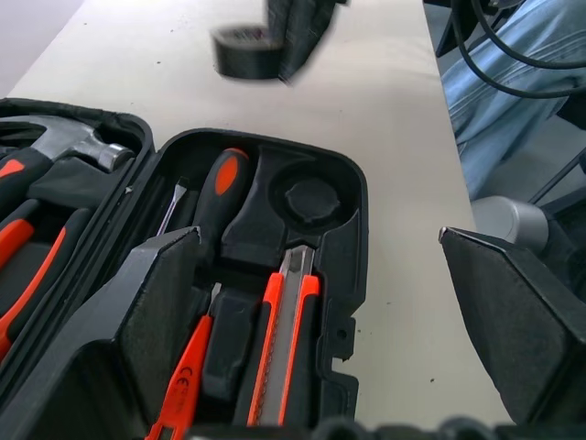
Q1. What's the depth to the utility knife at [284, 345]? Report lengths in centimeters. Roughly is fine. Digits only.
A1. 17

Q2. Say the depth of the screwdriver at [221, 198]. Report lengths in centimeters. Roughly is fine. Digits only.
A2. 22

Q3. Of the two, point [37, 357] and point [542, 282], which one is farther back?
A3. point [37, 357]

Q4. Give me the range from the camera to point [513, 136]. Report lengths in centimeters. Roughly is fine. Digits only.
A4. 80

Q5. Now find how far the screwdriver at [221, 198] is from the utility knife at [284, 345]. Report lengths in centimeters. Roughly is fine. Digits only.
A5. 9

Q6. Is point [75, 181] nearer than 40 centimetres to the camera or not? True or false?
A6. true

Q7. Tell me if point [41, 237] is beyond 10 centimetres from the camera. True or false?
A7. true

